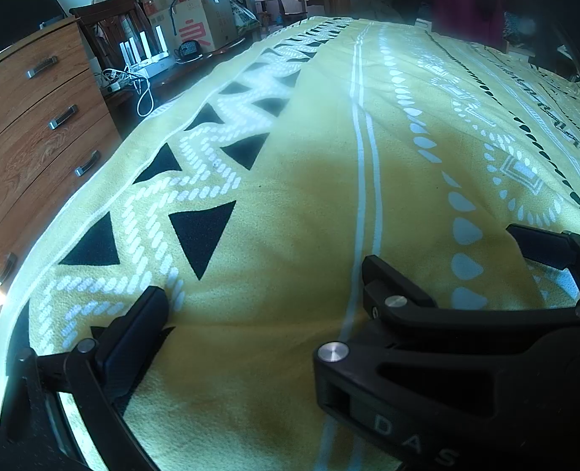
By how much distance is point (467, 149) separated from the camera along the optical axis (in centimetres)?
16.1

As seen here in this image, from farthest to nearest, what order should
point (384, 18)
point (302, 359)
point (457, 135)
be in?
point (384, 18), point (457, 135), point (302, 359)

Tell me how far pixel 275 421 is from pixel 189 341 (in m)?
0.04

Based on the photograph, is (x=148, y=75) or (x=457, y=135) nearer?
(x=457, y=135)

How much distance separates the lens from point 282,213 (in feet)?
0.42

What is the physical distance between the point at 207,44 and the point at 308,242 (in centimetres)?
134.3

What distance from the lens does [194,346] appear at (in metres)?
0.09

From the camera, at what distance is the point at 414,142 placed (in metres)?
0.17

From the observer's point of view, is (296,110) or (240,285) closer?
(240,285)

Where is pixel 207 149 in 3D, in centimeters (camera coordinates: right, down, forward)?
(-6.0, -6.2, 17.5)

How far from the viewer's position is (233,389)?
0.08 m

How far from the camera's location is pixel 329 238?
11.8cm

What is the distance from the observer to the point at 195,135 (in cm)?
18.9

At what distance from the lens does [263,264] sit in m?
0.11

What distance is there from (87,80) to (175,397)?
0.91 meters

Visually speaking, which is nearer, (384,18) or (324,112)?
(324,112)

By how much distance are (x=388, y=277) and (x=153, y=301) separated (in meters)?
0.09

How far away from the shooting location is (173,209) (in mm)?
137

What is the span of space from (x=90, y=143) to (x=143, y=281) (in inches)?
31.69

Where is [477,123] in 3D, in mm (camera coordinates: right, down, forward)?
(187, -106, 188)

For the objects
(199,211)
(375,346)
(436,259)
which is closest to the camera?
(375,346)

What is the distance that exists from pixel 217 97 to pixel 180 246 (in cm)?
19.2

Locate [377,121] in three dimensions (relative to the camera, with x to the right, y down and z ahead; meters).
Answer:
(0.071, -0.090, 0.186)
